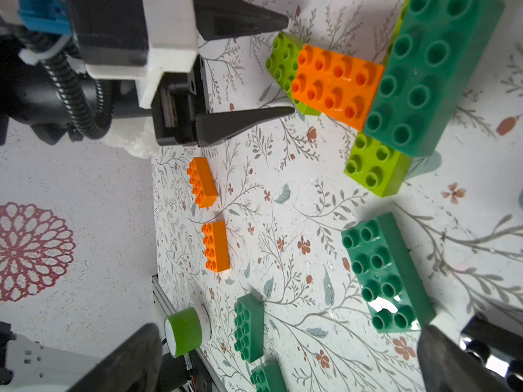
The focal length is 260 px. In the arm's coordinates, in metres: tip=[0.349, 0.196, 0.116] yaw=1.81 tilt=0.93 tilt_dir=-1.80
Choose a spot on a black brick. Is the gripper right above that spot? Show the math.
Black brick: at (503, 360)
Going straight down, the gripper lands at: (413, 275)
Offset right in the picture ≈ 0.045 m
Offset up in the picture ≈ -0.023 m
Picture right, in the arm's axes = (cos(yaw), sin(yaw)) = (cos(1.81), sin(1.81)) = (-0.237, 0.972)
Picture up, in the arm's axes = (-sin(yaw), cos(yaw)) = (-0.972, -0.237)
Move = offset right × picture right + offset up × picture up = 0.045 × (-0.237, 0.972) + (-0.023) × (-0.972, -0.237) = (0.012, 0.049) m
Goal = tip + move = (0.349, 0.196) + (0.012, 0.049) = (0.361, 0.245) m
Length of the move = √(0.012² + 0.049²) = 0.050 m
Lined up (within 0.02 m)? 0.050 ≥ 0.02, so no
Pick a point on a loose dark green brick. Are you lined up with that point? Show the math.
Loose dark green brick: at (385, 271)
Going straight down, the gripper lands at: (413, 275)
Offset right in the picture ≈ -0.014 m
Offset up in the picture ≈ -0.001 m
Picture right, in the arm's axes = (cos(yaw), sin(yaw)) = (cos(1.81), sin(1.81)) = (-0.237, 0.972)
Picture up, in the arm's axes = (-sin(yaw), cos(yaw)) = (-0.972, -0.237)
Move = offset right × picture right + offset up × picture up = -0.014 × (-0.237, 0.972) + (-0.001) × (-0.972, -0.237) = (0.004, -0.013) m
Goal = tip + move = (0.349, 0.196) + (0.004, -0.013) = (0.353, 0.183) m
Length of the move = √(0.004² + (-0.013)²) = 0.014 m
Lined up (within 0.02 m)? 0.014 < 0.02, so yes
